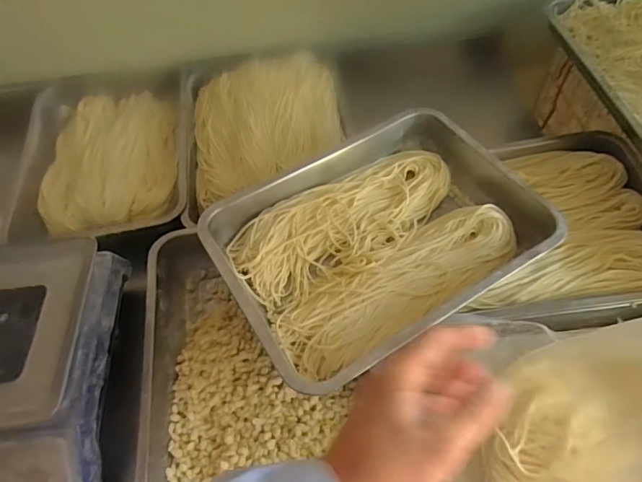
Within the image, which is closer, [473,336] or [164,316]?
[473,336]

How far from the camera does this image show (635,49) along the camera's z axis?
715mm

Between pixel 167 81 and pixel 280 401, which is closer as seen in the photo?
pixel 280 401

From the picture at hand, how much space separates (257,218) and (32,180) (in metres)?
0.438

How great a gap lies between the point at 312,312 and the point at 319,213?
0.150 meters

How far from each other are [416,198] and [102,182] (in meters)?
0.511

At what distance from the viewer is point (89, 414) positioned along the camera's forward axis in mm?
544

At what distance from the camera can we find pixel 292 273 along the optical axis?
62.2cm

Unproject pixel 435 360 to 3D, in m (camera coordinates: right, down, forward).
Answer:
(0.073, 0.076, 0.306)

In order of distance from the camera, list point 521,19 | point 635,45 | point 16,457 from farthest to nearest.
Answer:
point 521,19 → point 635,45 → point 16,457

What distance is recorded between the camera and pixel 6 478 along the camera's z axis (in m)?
0.524

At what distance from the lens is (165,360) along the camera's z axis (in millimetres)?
612

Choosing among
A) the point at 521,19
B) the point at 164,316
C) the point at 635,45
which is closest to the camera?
the point at 164,316

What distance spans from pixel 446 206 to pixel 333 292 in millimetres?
218

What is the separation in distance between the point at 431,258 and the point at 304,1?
1.286 metres

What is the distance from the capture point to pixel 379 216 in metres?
0.656

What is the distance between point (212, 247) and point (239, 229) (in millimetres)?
72

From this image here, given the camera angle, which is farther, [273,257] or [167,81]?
[167,81]

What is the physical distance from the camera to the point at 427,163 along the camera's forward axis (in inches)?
27.10

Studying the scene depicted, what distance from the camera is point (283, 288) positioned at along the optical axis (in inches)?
24.19

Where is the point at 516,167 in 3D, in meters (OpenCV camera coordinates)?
(0.309, -0.117, 0.755)

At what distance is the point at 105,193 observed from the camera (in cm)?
76.8

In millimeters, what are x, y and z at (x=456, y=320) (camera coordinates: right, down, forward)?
(167, 97, 585)
